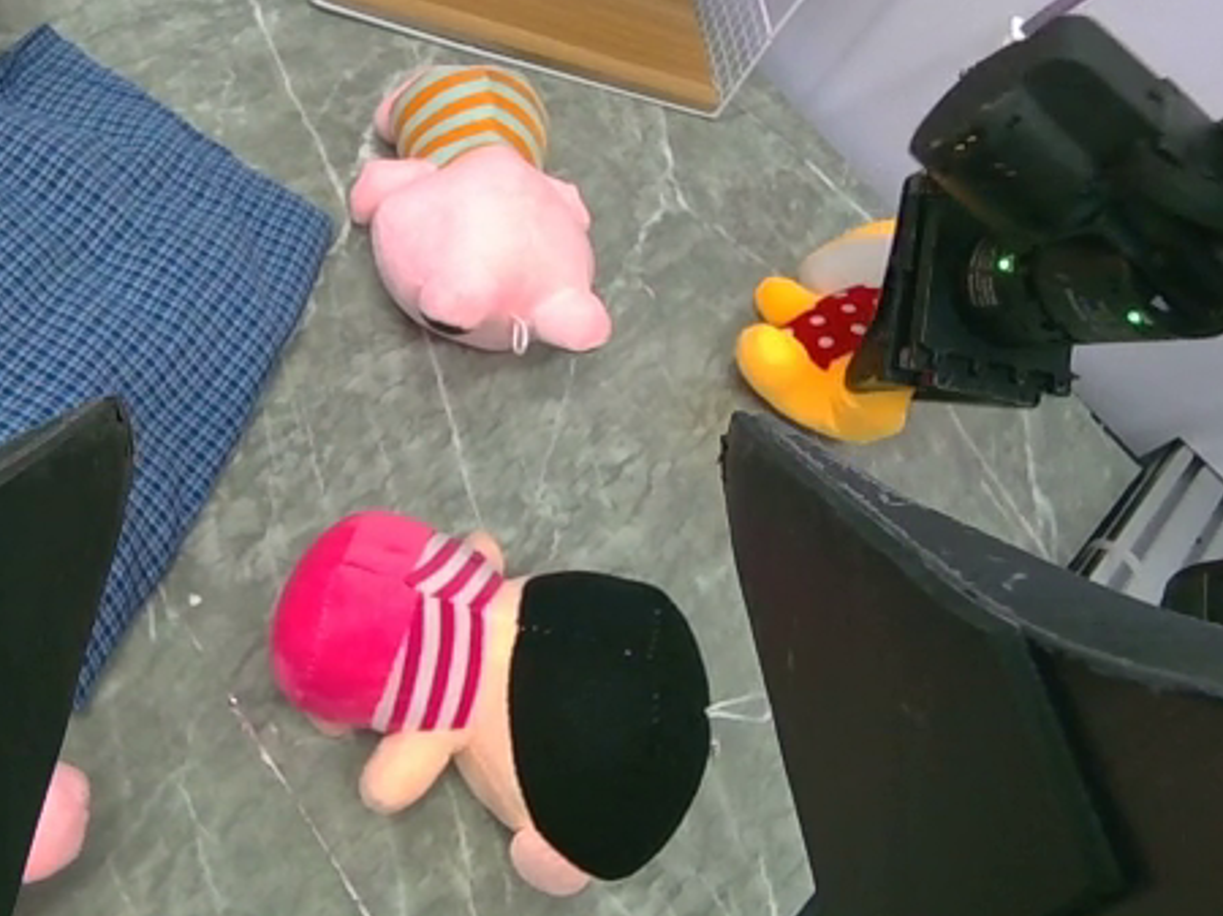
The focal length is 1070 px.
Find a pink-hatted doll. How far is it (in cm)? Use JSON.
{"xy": [563, 694], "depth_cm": 38.8}
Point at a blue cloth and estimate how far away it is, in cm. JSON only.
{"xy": [9, 243], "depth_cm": 44.7}
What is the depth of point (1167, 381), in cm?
74.7
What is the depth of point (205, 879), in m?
0.384
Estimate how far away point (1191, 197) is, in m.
0.351
